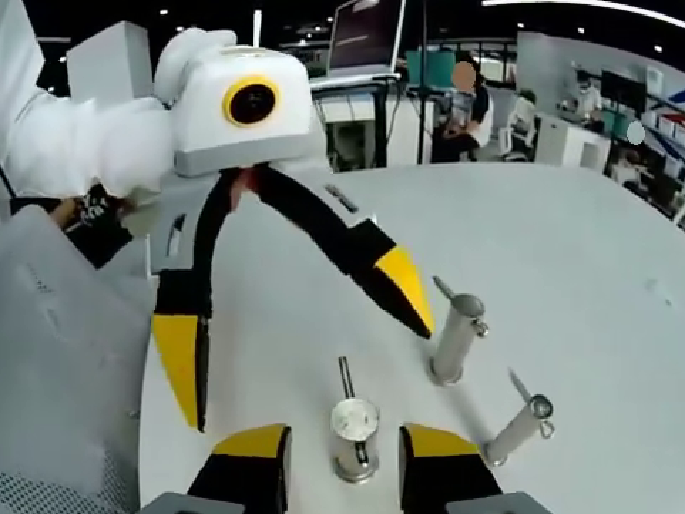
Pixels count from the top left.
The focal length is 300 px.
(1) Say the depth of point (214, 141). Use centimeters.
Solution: 13.3 cm
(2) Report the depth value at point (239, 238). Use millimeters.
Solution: 354 mm
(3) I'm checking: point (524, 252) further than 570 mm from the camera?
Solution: nope
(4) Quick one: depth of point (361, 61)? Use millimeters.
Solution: 621 mm
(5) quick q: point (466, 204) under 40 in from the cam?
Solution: yep
